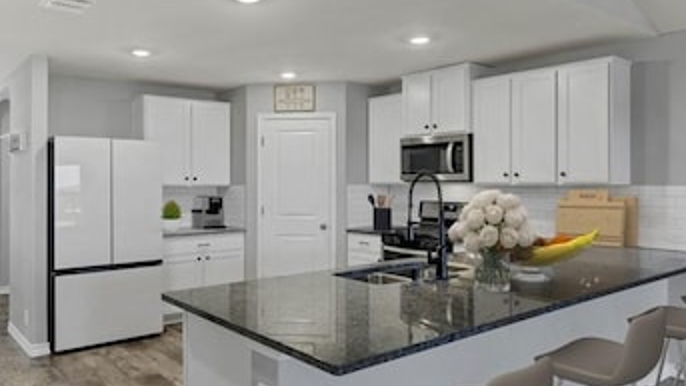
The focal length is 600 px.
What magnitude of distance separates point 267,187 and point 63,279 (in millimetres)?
2067

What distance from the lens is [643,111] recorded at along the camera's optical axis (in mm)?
4211

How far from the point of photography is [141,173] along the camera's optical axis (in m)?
4.86

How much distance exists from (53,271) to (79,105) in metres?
1.74

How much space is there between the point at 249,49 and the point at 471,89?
177cm

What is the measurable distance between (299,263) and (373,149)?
1.30 meters

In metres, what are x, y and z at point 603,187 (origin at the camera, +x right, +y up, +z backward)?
(1.82, 0.04, -4.35)

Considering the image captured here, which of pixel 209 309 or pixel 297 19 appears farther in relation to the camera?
pixel 297 19

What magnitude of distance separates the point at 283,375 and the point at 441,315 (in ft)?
1.92

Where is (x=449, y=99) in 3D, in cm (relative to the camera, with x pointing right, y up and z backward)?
(84, 76, -494)

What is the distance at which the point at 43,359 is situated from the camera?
4272mm

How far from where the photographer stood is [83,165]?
4519mm

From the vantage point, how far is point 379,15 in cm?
354

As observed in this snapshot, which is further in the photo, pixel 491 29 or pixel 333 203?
pixel 333 203

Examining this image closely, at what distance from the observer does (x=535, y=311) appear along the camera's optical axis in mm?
2167

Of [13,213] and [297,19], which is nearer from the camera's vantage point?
[297,19]

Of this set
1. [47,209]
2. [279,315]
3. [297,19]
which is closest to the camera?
[279,315]

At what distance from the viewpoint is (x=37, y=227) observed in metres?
4.39

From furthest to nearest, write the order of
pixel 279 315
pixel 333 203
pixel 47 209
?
pixel 333 203, pixel 47 209, pixel 279 315

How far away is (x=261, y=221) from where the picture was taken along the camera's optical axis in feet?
18.9

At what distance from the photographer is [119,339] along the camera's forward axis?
4.71 m

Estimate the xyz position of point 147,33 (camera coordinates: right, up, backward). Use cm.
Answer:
(-128, 104, -382)

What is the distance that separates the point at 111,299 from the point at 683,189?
421 centimetres
